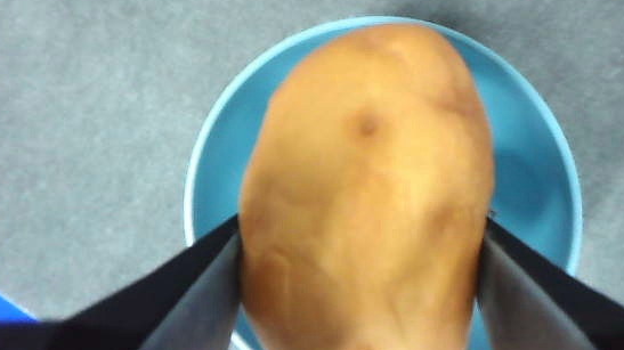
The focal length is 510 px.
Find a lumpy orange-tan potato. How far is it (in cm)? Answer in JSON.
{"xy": [367, 210], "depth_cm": 9.1}
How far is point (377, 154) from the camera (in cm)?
9.5
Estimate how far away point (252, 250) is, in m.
0.101
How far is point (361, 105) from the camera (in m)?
0.100
